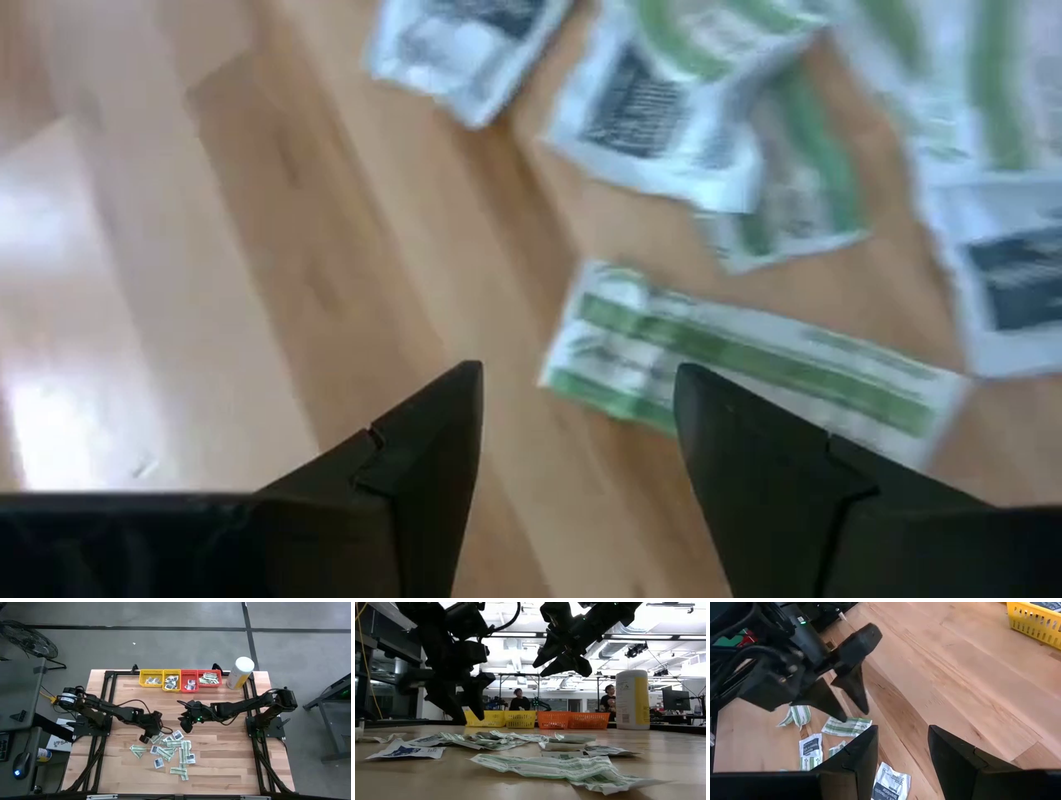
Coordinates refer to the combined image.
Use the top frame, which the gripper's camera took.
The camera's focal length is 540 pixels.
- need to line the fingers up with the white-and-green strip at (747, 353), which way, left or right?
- Right.
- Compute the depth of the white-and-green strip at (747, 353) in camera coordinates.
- 123 mm.
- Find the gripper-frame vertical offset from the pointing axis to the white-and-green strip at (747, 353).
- 3 mm up.
